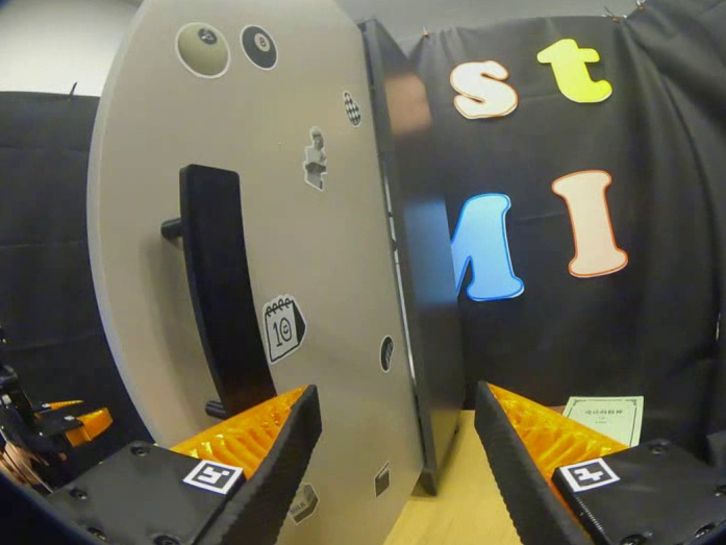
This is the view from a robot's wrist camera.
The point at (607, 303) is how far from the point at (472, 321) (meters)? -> 0.324 m
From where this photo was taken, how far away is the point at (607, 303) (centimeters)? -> 58.6 cm
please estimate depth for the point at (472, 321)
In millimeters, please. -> 744 mm
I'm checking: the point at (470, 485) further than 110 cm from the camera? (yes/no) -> no
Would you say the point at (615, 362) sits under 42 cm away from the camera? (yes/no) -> no
